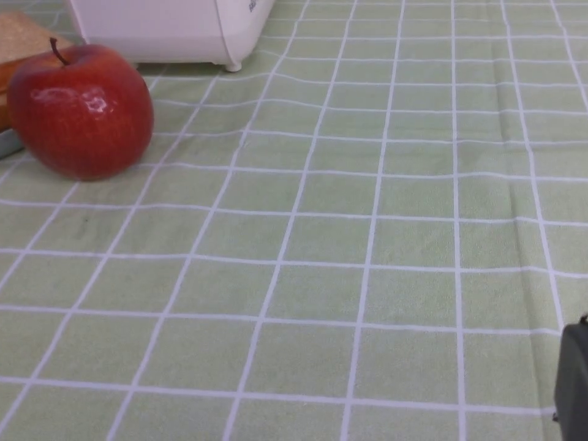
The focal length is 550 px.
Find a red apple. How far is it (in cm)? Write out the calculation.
Location: (78, 95)
Opposite edges: (35, 157), (129, 63)
Span in pixels = sqrt((129 - 35)**2 + (157 - 63)**2) = 133 px
True span ~ 7.6 cm
Distance = focal length * true span / span in pixels = 550 * 7.6 / 133 = 31.4 cm
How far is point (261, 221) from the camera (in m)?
0.32
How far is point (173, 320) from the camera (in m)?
0.27
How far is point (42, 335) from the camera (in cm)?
26.5
